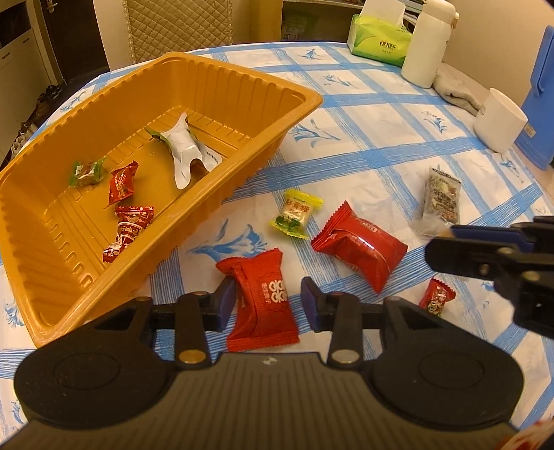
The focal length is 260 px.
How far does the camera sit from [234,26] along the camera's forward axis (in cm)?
97.2

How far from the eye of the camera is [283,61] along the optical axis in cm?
38.6

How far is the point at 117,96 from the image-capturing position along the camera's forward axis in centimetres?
22.3

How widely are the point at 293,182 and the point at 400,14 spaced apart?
466 millimetres

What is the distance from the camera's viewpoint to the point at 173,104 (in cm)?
28.6

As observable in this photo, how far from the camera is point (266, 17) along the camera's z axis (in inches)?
31.11

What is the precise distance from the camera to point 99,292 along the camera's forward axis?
102 millimetres

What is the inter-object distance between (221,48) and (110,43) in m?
0.936

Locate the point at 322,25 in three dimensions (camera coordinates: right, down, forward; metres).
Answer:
(0.243, -1.025, 1.049)

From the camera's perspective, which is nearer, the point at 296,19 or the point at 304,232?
the point at 304,232

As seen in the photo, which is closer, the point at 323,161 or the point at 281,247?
the point at 281,247

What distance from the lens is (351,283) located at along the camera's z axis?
18.5 cm

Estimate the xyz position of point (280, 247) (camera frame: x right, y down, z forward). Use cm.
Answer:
(0.3, 1.7, 19.8)

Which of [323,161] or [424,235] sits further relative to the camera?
[323,161]

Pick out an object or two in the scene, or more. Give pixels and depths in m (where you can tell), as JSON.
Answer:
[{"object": "white cup", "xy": [500, 124]}, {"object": "green-ended candy", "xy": [87, 170], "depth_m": 0.209}, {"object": "white wrapper", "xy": [183, 147], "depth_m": 0.213}, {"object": "orange plastic tray", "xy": [241, 179]}, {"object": "white flask", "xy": [427, 42], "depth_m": 0.318}, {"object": "small red candy", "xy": [436, 298], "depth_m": 0.162}]

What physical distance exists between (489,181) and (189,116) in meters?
0.397

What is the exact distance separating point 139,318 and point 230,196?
6.07 inches

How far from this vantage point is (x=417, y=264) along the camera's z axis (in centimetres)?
19.5
